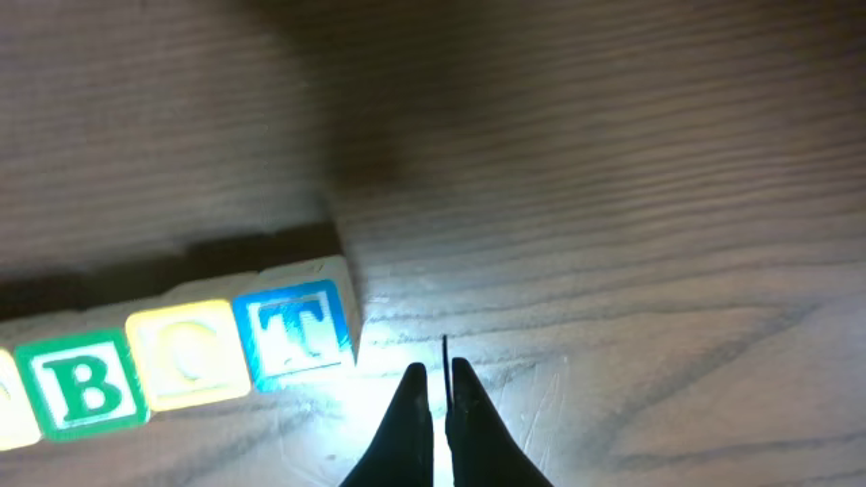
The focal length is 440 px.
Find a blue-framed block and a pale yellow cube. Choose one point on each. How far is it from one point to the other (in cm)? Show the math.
Blue-framed block: at (295, 338), depth ≈ 12.4 cm
Pale yellow cube: at (22, 426), depth ≈ 12.2 cm
Difference in the image plane ≈ 8.0 cm
Depth difference = 12.4 - 12.2 = 0.2 cm
Total distance = √(difference in the image plane² + depth difference²) = √(8.0² + 0.2²) = 8.0 cm
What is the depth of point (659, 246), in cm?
16.2
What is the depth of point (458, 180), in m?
0.15
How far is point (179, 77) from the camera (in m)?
0.14
